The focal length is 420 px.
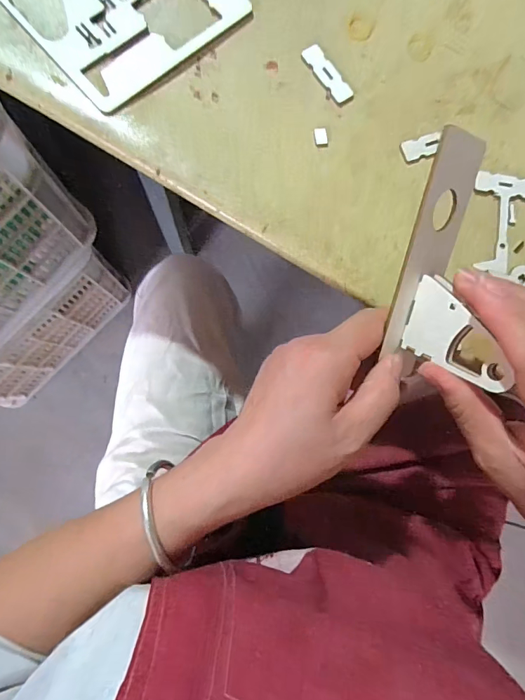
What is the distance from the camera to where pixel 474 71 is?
0.34m

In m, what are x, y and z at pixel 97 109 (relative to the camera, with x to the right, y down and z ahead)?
(-0.118, -0.172, 0.299)

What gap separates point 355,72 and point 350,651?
0.39 meters

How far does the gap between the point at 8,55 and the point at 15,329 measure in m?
0.51

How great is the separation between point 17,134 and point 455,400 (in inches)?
21.06

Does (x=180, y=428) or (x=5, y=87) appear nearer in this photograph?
(x=5, y=87)

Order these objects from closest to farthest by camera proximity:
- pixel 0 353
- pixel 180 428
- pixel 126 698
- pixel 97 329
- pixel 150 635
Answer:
pixel 126 698 < pixel 150 635 < pixel 180 428 < pixel 0 353 < pixel 97 329

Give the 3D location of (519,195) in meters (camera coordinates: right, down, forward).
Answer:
(0.200, -0.121, 0.327)

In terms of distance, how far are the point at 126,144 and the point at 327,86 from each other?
0.520ft

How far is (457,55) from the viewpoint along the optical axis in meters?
0.34

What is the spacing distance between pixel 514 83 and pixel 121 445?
50.5cm

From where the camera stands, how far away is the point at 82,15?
30.8cm

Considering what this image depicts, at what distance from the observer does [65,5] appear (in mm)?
308

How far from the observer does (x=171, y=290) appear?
1.766ft

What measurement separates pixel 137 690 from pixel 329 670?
88mm

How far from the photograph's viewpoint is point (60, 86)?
11.88 inches

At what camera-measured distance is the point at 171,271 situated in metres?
0.55

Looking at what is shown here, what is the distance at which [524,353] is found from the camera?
0.19 meters

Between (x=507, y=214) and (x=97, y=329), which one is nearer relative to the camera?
(x=507, y=214)

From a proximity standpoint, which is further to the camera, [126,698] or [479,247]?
[479,247]

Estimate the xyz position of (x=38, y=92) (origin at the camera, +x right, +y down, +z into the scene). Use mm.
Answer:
(-161, -186, 301)

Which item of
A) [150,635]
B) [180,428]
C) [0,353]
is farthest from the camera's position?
[0,353]

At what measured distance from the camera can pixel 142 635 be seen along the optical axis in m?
0.20
